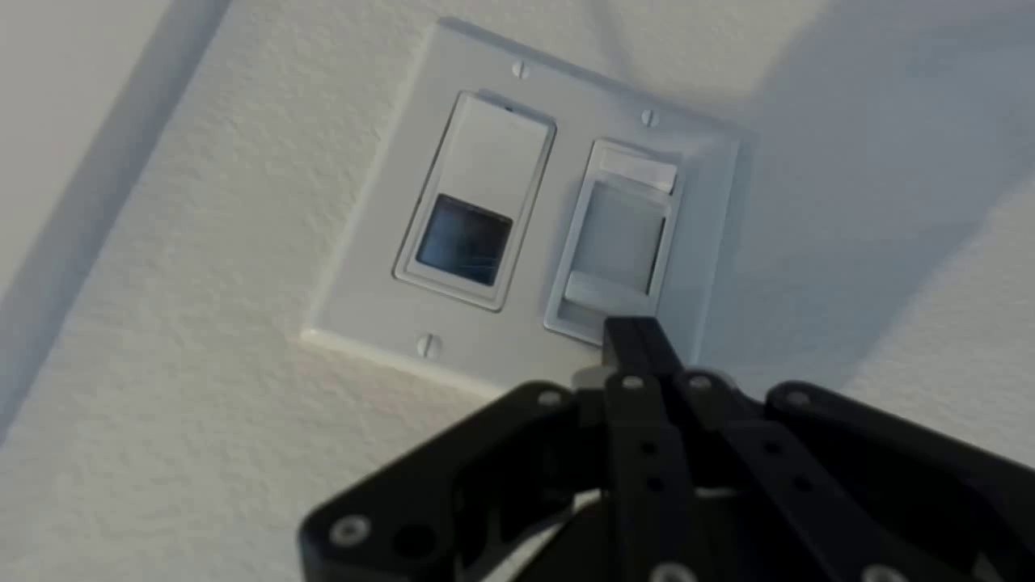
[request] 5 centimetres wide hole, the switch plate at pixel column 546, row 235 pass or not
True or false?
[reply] false
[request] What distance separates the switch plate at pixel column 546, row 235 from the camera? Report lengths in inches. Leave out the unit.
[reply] 7.3
